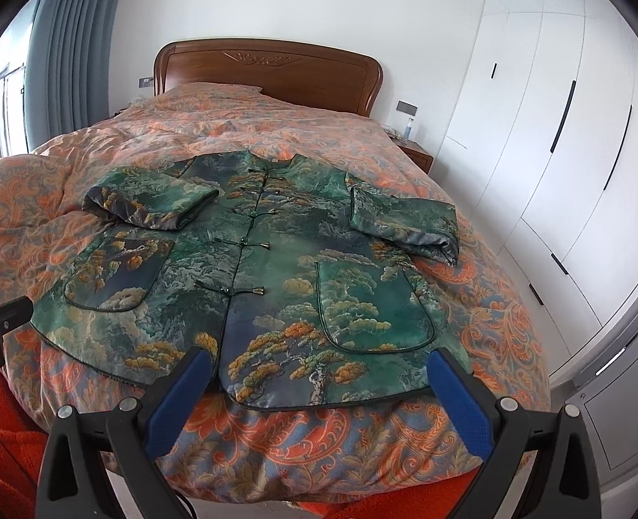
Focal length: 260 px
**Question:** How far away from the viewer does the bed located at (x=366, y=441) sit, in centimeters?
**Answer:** Roughly 20.2 cm.

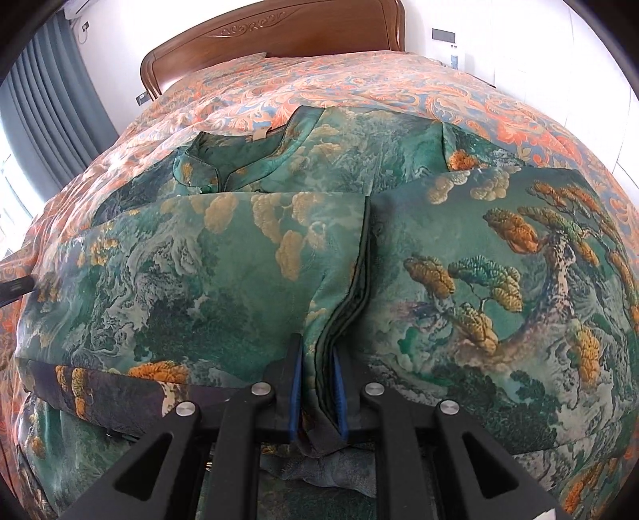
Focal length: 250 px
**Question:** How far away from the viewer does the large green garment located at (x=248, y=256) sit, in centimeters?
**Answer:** Roughly 11.9 cm.

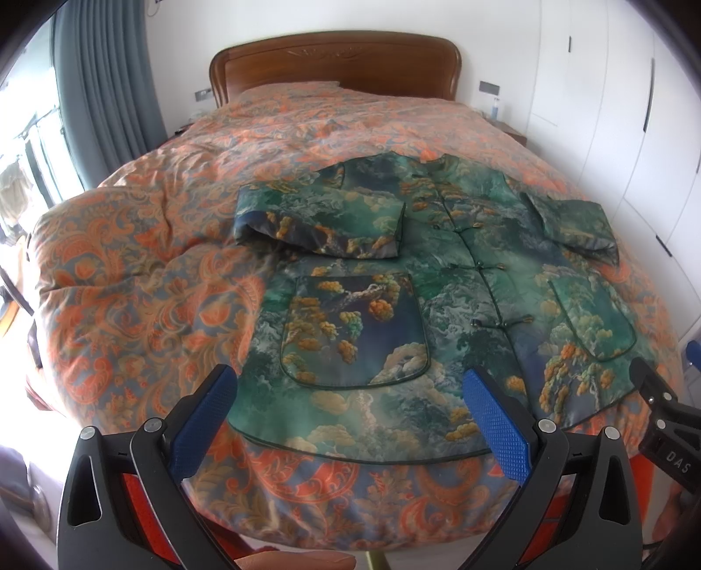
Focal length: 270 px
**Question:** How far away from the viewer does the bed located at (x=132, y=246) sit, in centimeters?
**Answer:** Roughly 36.4 cm.

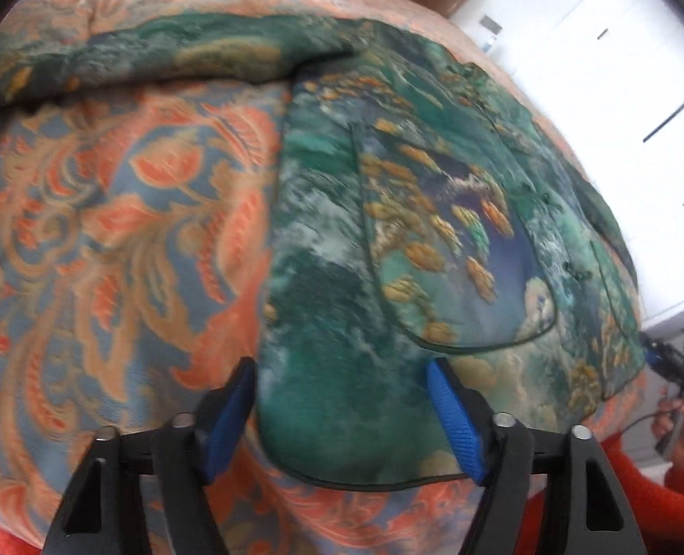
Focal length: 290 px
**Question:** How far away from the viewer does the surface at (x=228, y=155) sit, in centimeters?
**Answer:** Roughly 15.8 cm.

